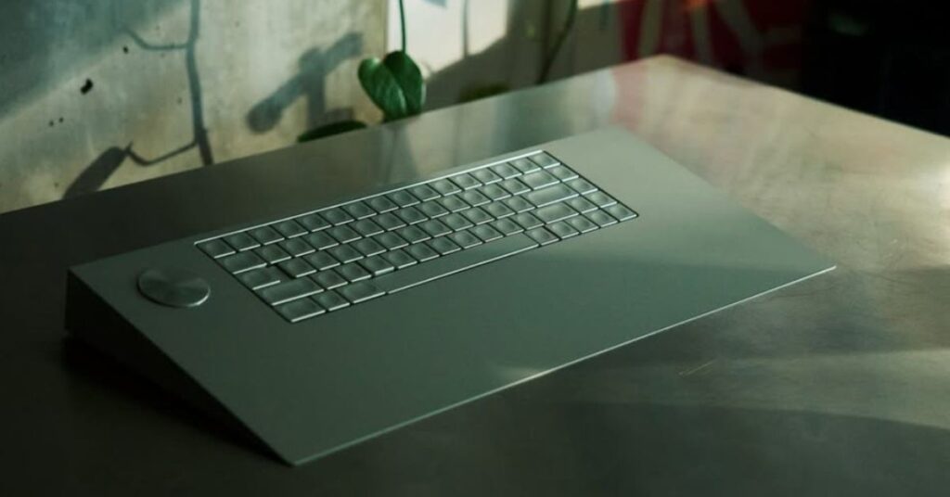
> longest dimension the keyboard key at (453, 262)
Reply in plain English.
It comes to about 12 centimeters.
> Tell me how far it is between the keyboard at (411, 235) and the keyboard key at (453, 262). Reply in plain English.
Roughly 4 centimeters.
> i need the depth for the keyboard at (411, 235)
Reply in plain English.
It's about 143 centimeters away.
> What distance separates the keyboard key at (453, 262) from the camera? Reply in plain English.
The depth is 140 centimeters.
